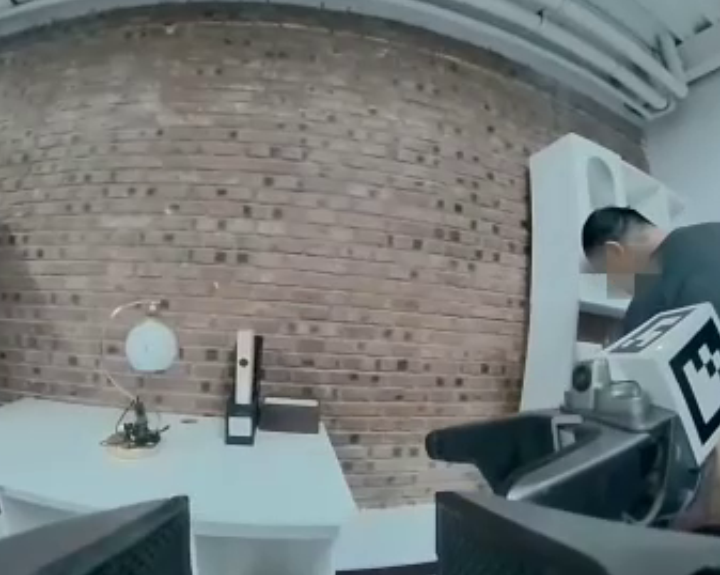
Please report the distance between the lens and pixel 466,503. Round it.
roughly 0.07 metres
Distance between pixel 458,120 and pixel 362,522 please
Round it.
roughly 1.73 metres
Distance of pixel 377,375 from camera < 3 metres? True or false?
true
